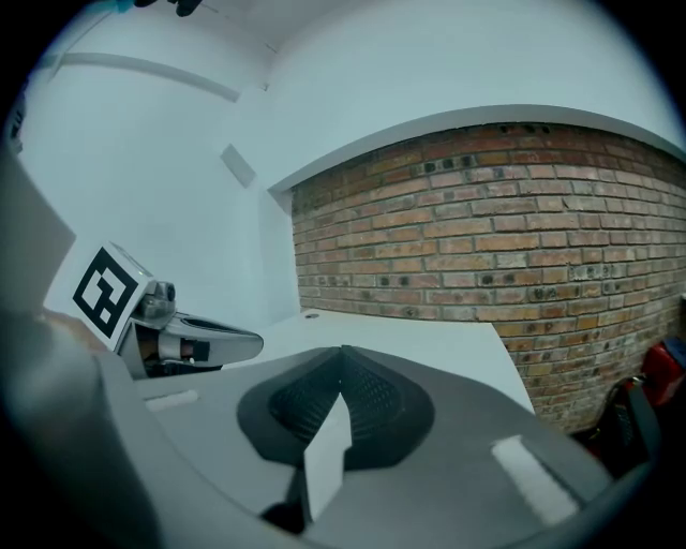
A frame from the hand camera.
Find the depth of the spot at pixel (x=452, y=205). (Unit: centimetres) 46.9 cm
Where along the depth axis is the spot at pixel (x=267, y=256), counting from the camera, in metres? 0.778 m
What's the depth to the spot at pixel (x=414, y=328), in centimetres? 50.5 cm
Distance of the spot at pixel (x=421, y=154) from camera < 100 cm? yep
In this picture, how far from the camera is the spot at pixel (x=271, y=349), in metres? 0.450 m
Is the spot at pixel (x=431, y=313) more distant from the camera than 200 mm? yep
